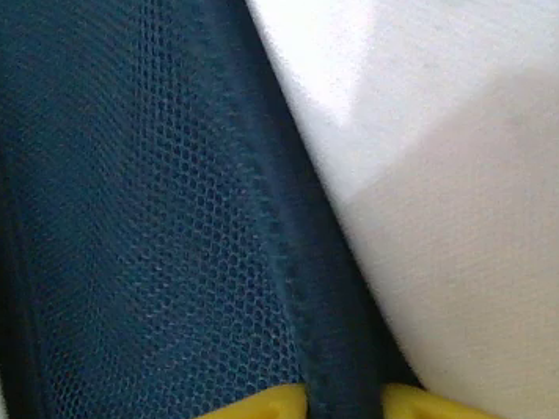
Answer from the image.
Prompt: From this vantage point, how far off is pixel (x=2, y=65)? Measure in centimetres. Roughly is fine.
Response: About 16 centimeters

Prompt: What's the distance to pixel (x=134, y=313) from the camera position? Measure in centimetres. Roughly is fine.
Response: About 12 centimeters

Prompt: Is distance camera to pixel (x=393, y=137) smaller than 3.5 centimeters?
Response: No

Prompt: Which of the two, pixel (x=255, y=357) or pixel (x=361, y=71), is further from the camera?
Response: Pixel (x=255, y=357)

Prompt: How much farther away does pixel (x=107, y=209) sit than pixel (x=484, y=132)? Measure in centimetres. Roughly is fine.
Response: About 6 centimeters

Prompt: Measure how far pixel (x=484, y=132) and pixel (x=134, y=313) are from each other. Measure in centimetres. Roughly is fine.
Response: About 8 centimeters

Prompt: Judging from the image, how far is pixel (x=107, y=209) from pixel (x=361, y=71)? Measure in centimetres. Roughly is fine.
Response: About 7 centimeters

